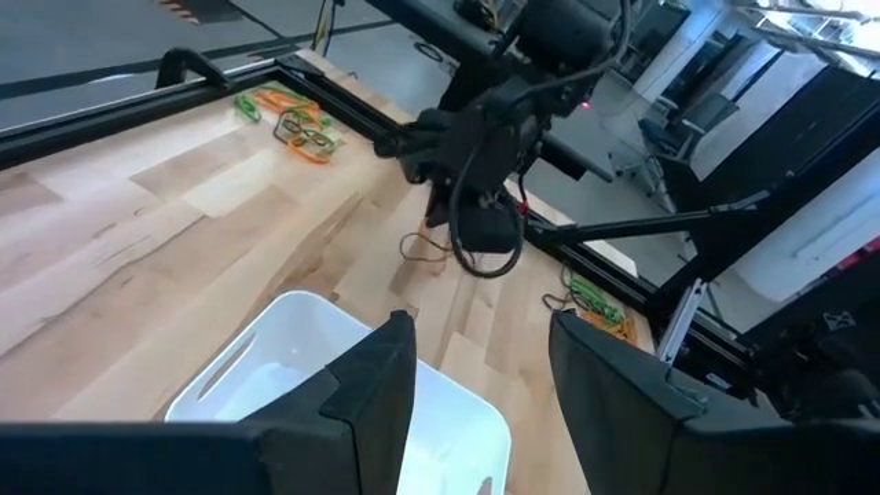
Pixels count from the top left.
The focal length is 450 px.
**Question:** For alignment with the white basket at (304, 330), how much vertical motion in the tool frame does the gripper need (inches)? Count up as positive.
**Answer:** -4.5

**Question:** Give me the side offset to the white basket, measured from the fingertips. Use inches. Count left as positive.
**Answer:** 4.6

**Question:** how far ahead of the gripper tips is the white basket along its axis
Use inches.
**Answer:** 7.8

